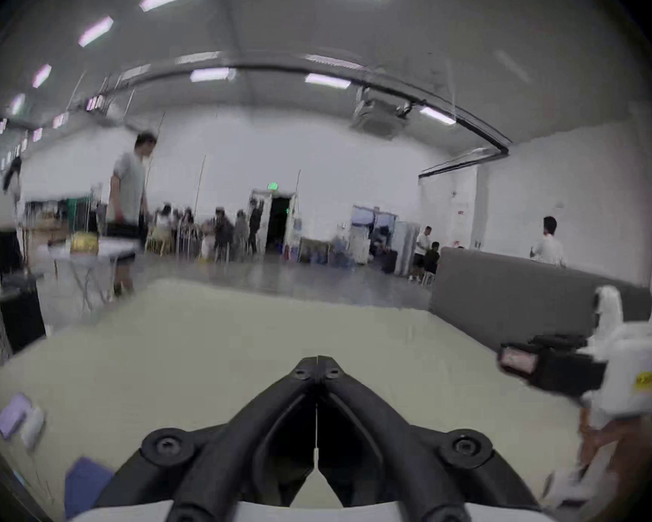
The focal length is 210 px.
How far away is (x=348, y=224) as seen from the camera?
7.342 meters

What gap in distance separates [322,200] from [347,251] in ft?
6.230

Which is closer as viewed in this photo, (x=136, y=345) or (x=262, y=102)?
(x=136, y=345)

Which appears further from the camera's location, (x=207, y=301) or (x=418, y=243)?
(x=418, y=243)

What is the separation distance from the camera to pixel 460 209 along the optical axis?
727.0 cm

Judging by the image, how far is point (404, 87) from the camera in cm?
413.3

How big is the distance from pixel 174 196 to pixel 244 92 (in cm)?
427.7

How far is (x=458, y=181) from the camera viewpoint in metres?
7.383

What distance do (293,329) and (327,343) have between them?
17.9cm

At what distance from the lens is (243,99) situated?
502.2 centimetres

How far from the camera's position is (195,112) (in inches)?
228.18

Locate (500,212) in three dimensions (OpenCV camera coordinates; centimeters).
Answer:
(621.5, -173.8, 590.6)

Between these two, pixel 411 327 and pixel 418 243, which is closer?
pixel 411 327

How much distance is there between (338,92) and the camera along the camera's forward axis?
5252 millimetres

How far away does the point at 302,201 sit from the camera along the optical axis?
6.998m

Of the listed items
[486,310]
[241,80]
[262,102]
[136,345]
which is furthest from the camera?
[262,102]

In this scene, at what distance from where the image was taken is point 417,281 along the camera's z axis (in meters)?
6.341

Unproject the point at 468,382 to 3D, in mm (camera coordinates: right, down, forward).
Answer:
(552, 457, 621)

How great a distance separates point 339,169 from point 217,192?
13.940ft

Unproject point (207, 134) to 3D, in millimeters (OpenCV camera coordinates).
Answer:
(-4164, -4559, 6060)

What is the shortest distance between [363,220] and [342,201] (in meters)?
1.099

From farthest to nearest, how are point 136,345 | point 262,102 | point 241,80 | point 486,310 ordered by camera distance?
point 262,102 → point 241,80 → point 486,310 → point 136,345

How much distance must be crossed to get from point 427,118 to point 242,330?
7840 mm
